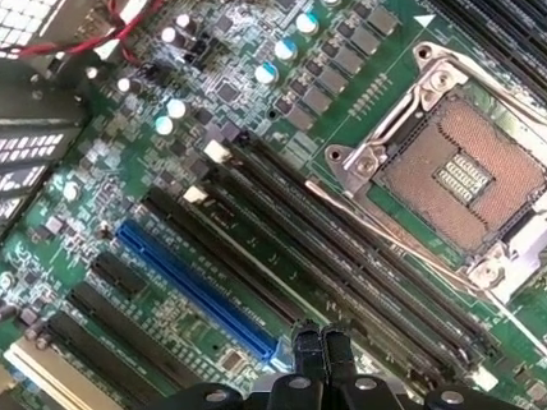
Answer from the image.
Prompt: Which way should the gripper drift, left or right, to steer clear of the square processor socket at (467, 179)? Answer in JSON.
Response: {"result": "left"}

Prompt: Should the operator aim the camera further right or left to frame the square processor socket at (467, 179) in the middle? Answer in JSON.
Response: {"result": "right"}

